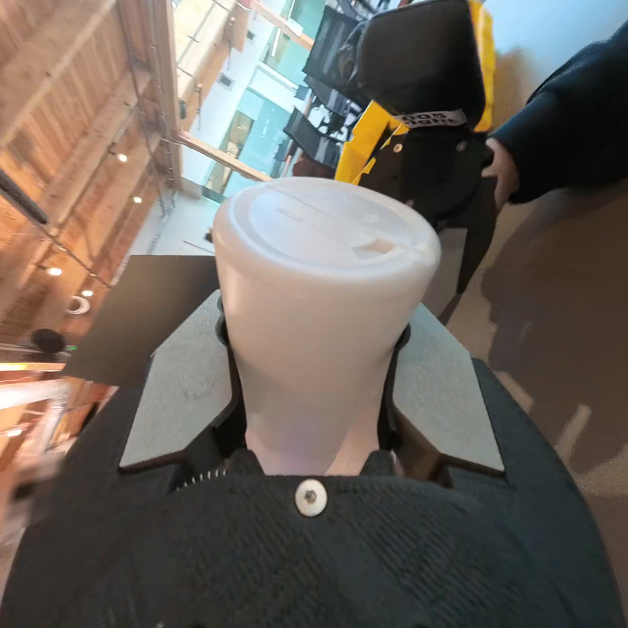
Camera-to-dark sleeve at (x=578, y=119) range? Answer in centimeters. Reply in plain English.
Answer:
The dark sleeve at (x=578, y=119) sits 17.4 cm from the camera.
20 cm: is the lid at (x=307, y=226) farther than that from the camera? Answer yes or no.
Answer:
no
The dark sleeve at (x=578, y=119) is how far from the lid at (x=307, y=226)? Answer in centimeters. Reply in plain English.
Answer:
The Euclidean distance from the lid at (x=307, y=226) to the dark sleeve at (x=578, y=119) measures 22.5 cm.
